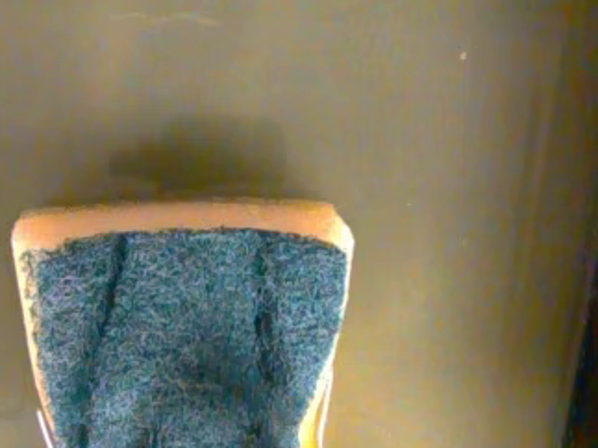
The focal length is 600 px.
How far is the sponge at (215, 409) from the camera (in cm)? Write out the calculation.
True size ~ 4.3 cm
Edge pixels: (45, 409), (321, 409)
Size in the image = 321 - 45 = 276 px
Distance = focal length * true size / size in the image = 600 * 4.3 / 276 = 9.3 cm
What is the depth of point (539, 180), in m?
0.12
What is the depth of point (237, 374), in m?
0.09
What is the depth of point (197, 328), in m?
0.09
